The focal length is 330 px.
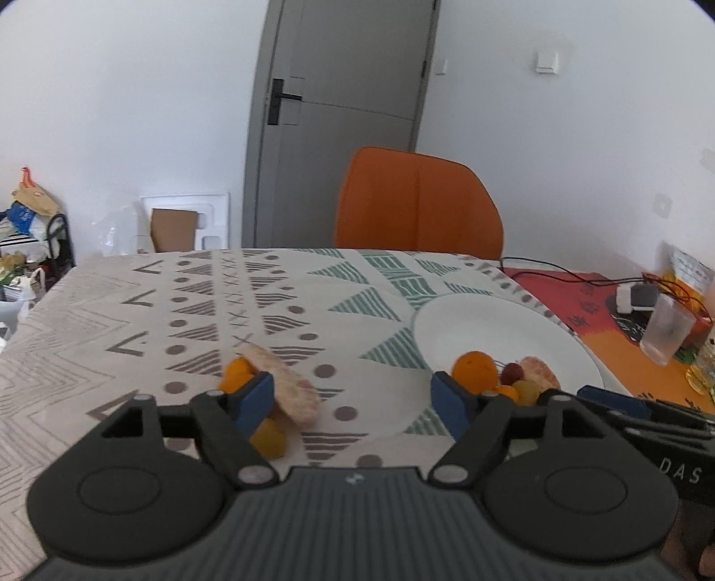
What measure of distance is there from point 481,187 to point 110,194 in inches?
64.05

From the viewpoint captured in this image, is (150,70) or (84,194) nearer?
(150,70)

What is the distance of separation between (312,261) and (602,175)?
33.85 inches

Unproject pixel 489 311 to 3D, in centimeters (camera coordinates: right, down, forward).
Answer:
(15.3, 1.4, 35.8)

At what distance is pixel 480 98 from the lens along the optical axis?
1.14 m

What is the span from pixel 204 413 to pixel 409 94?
1835 millimetres

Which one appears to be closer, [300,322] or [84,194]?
[300,322]

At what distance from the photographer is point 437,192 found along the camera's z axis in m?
0.82

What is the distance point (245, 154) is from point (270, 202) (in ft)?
0.90

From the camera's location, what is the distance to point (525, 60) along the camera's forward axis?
871 mm

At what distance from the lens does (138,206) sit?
128.7 cm

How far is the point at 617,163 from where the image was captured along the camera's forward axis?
64.7 cm

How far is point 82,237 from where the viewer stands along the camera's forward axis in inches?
50.48

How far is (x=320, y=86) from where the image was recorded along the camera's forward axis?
4.455 feet

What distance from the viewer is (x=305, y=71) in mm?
1296

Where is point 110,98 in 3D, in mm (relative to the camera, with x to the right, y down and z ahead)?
(-1152, -947, 1031)

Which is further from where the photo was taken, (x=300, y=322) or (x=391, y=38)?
(x=391, y=38)

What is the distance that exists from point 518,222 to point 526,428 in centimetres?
115.4

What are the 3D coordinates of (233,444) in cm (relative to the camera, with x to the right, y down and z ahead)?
(-2.9, 3.4, 7.0)

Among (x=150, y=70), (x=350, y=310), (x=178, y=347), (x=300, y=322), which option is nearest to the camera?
(x=178, y=347)

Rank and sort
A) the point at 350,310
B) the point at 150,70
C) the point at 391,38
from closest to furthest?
the point at 350,310, the point at 150,70, the point at 391,38

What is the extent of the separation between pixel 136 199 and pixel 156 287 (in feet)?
4.51

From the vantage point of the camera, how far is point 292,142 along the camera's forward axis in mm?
1462
